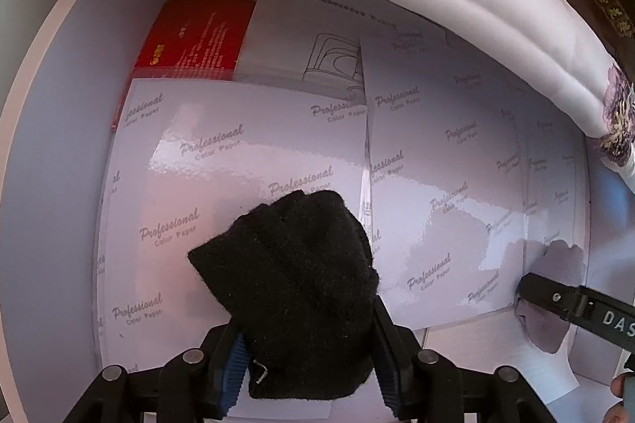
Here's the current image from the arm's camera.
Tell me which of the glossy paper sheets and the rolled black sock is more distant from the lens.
glossy paper sheets
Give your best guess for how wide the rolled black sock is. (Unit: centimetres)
5.4
